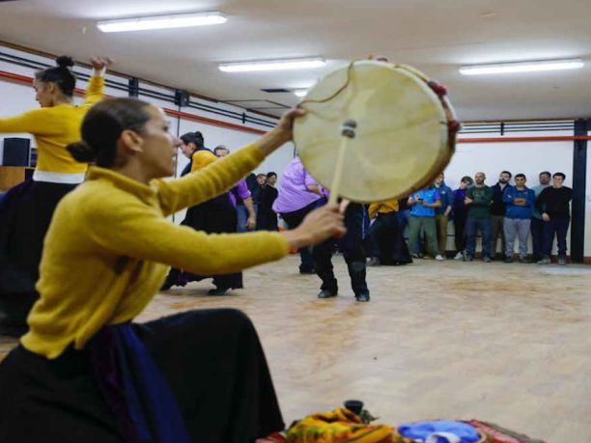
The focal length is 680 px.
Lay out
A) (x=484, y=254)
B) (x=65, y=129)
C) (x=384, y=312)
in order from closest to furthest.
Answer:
1. (x=65, y=129)
2. (x=384, y=312)
3. (x=484, y=254)

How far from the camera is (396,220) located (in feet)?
31.8

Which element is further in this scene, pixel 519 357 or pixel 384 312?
pixel 384 312

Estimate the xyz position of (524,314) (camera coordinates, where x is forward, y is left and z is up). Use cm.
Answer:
(547, -184, -74)

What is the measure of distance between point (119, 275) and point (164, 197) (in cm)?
37

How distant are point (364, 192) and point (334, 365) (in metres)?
1.86

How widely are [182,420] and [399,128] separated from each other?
0.92m

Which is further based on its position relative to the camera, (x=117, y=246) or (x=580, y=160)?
(x=580, y=160)

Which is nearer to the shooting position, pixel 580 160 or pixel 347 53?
pixel 347 53

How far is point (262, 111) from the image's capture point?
14510 mm

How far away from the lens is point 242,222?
12.6m

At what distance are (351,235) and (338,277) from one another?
2.59 m

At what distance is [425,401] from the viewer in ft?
9.16

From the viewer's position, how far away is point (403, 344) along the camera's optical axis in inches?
160

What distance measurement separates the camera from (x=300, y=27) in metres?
7.76

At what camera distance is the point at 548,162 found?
13.7 metres

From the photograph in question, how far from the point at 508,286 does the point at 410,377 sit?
4.97m

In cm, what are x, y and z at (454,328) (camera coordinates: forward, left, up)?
(468, -109, -73)

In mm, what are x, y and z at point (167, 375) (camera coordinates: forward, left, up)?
(1751, 326, -393)

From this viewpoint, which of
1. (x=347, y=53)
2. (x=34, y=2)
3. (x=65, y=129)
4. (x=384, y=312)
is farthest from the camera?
(x=347, y=53)

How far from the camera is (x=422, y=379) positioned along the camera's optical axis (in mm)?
3177

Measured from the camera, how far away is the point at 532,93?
1113 centimetres

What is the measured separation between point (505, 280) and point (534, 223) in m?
4.87
